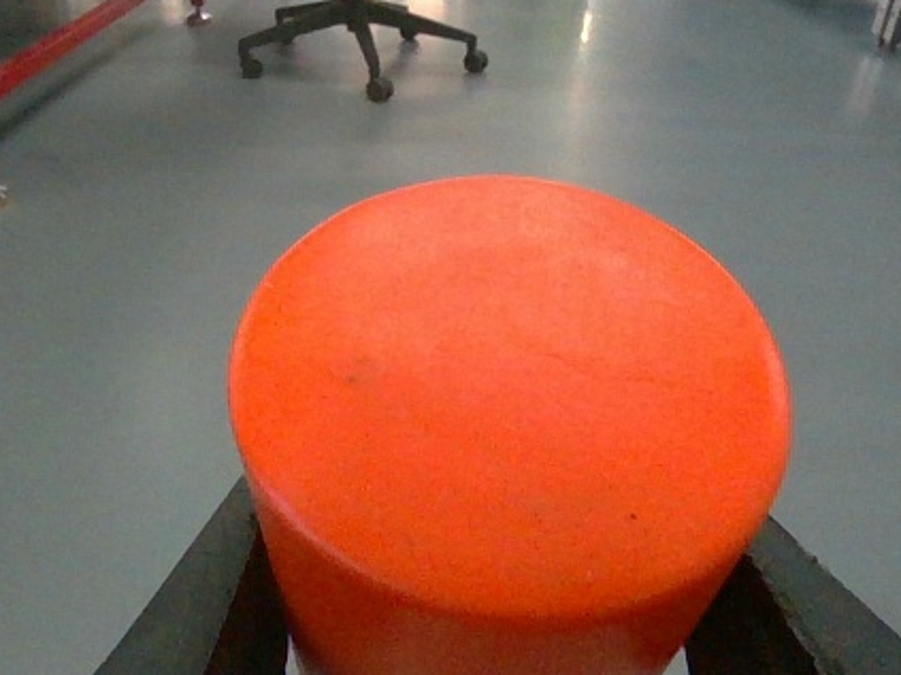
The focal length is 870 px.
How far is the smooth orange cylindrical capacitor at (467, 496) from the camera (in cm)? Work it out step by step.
Physical size ≈ 4.3 cm
Edge pixels: (266, 549), (789, 412)
Size in pixels = √((789 − 266)² + (549 − 412)²) = 541 px
Depth = focal length × physical size / size in pixels = 870 × 4.3 / 541 = 6.9 cm
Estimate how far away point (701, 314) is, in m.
0.07
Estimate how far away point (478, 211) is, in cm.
7.9
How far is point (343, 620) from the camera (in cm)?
6.8
